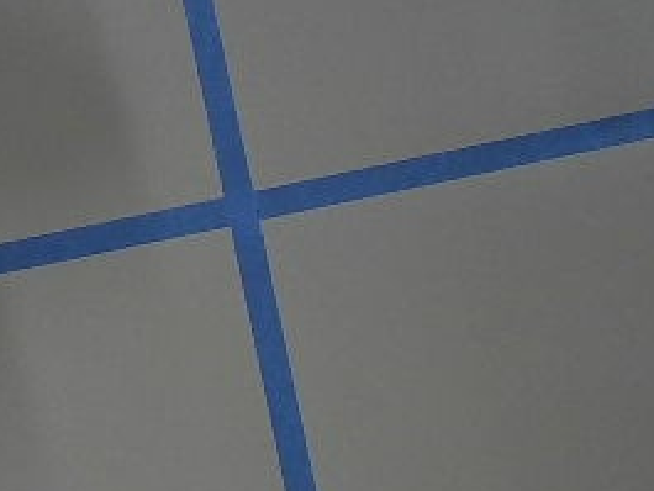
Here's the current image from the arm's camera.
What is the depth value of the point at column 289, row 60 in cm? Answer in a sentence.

The point at column 289, row 60 is at a depth of 38.5 cm.

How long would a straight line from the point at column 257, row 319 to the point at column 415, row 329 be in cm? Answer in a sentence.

Measured point to point, the point at column 257, row 319 and the point at column 415, row 329 are 5.2 cm apart.

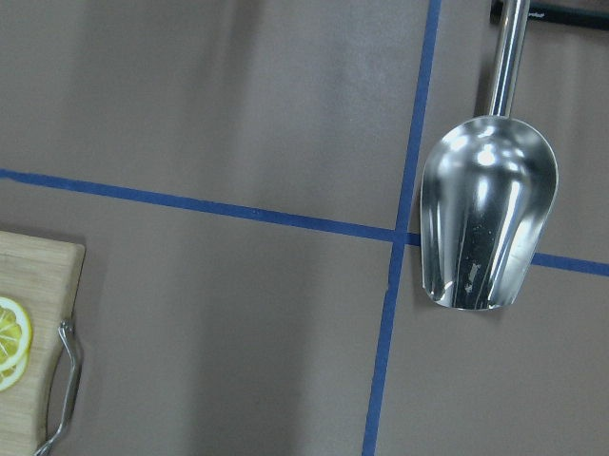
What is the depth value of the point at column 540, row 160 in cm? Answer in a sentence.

The point at column 540, row 160 is at a depth of 31.8 cm.

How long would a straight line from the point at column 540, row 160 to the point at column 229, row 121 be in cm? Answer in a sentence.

Measured point to point, the point at column 540, row 160 and the point at column 229, row 121 are 24.8 cm apart.

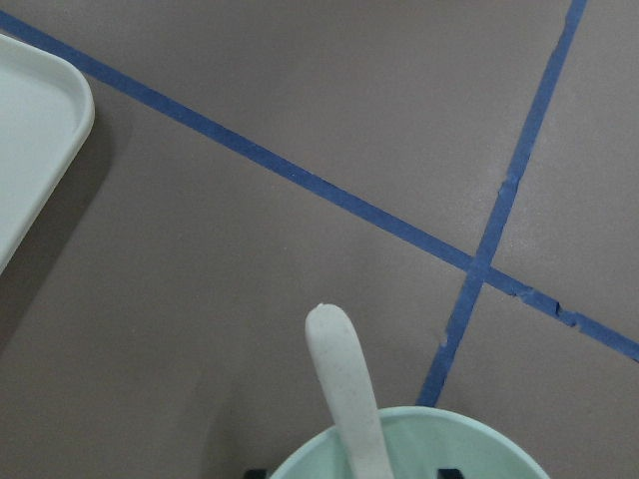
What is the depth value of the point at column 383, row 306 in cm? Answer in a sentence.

The point at column 383, row 306 is at a depth of 23.9 cm.

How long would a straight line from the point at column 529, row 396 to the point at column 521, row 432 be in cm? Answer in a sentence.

Measured point to point, the point at column 529, row 396 and the point at column 521, row 432 are 1.8 cm apart.

